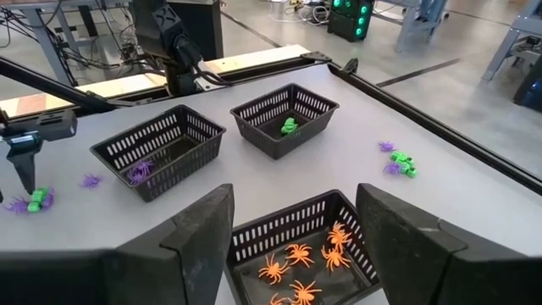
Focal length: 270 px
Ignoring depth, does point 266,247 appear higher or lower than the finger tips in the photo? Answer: lower
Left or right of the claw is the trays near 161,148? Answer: left
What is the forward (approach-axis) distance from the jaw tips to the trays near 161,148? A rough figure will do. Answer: roughly 13 in
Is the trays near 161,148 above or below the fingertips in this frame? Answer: above
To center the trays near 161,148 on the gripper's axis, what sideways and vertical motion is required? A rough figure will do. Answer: left 8 in and down 4 in
